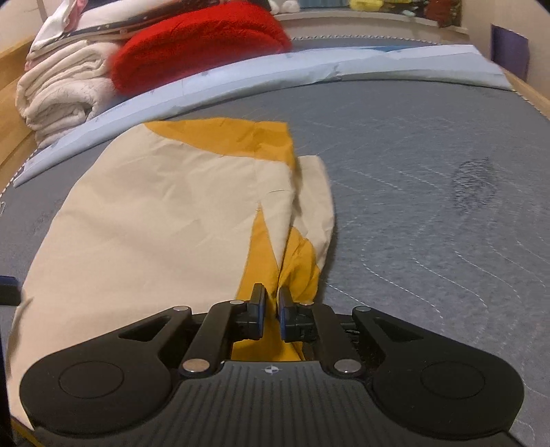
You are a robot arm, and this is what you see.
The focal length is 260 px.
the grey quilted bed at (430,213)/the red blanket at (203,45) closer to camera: the grey quilted bed
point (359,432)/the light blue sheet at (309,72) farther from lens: the light blue sheet at (309,72)
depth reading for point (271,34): 22 inches
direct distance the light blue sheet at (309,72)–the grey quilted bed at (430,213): 18 inches
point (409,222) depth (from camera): 10 inches
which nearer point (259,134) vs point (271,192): point (271,192)
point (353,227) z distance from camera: 10 inches
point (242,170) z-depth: 9 inches
